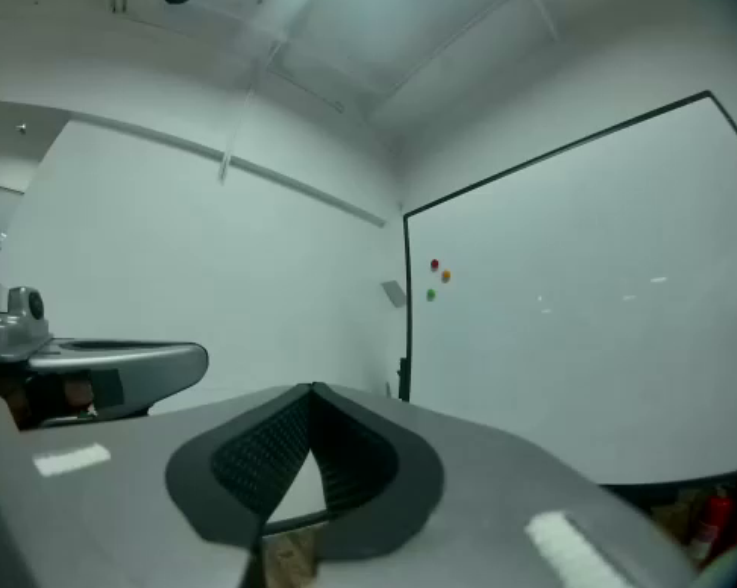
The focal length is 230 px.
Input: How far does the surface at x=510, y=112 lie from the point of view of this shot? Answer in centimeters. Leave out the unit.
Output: 124
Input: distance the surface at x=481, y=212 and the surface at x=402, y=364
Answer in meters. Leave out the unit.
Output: 0.59
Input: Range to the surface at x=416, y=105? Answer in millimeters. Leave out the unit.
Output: 1630
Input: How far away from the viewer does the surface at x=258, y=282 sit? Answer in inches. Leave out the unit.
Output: 43
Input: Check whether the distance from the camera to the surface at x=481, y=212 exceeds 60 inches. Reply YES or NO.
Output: NO.
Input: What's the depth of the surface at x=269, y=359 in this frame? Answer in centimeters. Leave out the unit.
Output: 107
